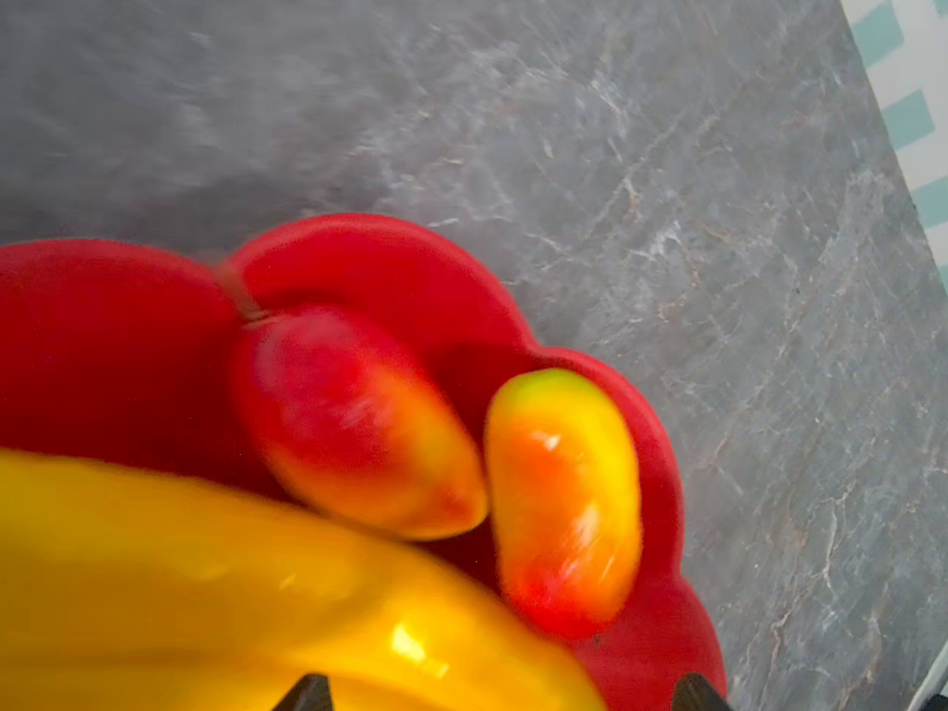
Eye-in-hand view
the mango at x=561, y=459 actual length (mm): 77
line length the red fruit bowl at x=44, y=346 to the mango at x=561, y=459 (mm): 125
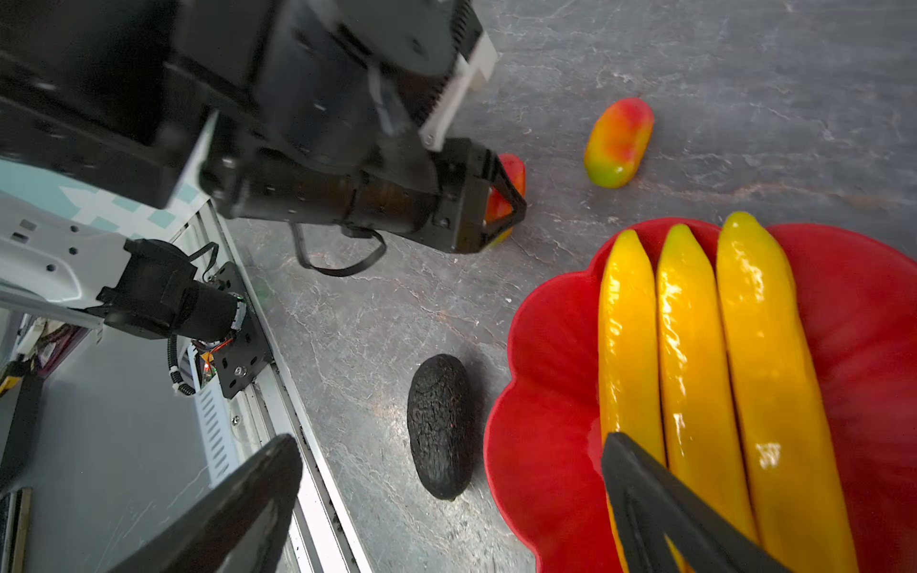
line length the red bowl at x=559, y=395 to the avocado at x=441, y=404 (mm): 85
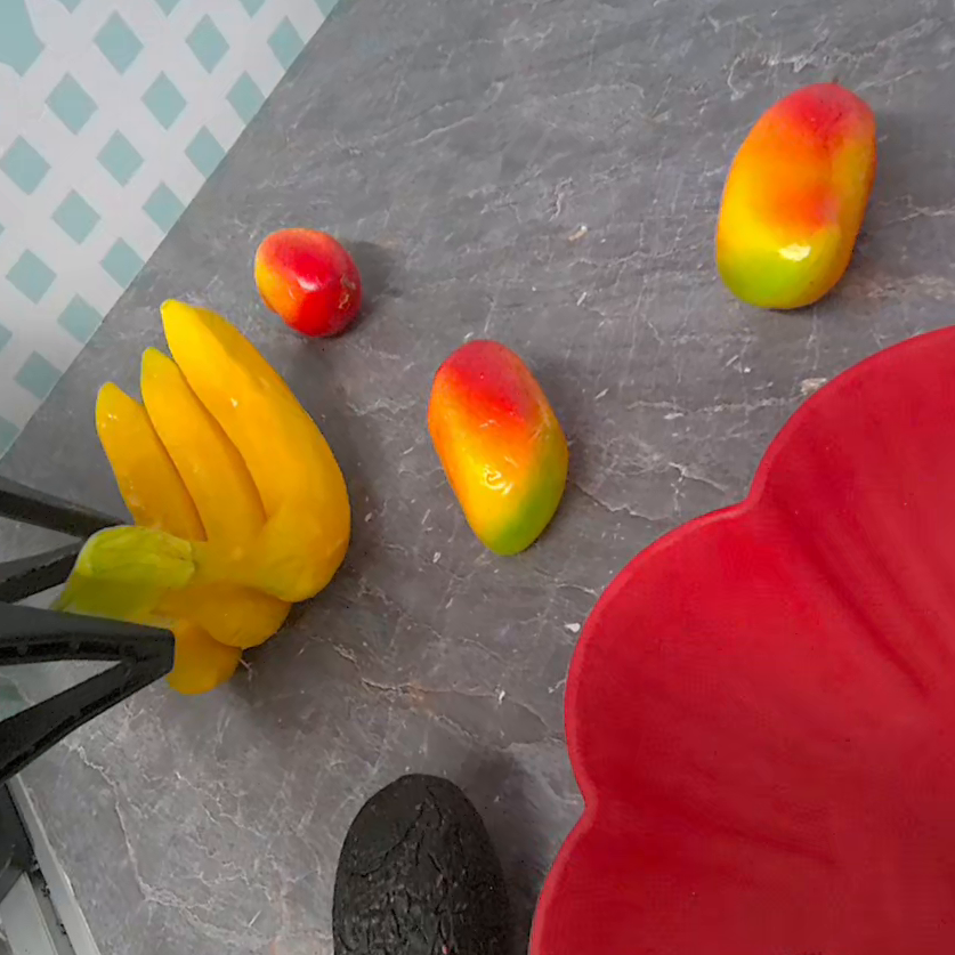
line length the avocado at x=421, y=901 to the mango at x=802, y=169 (mm): 248
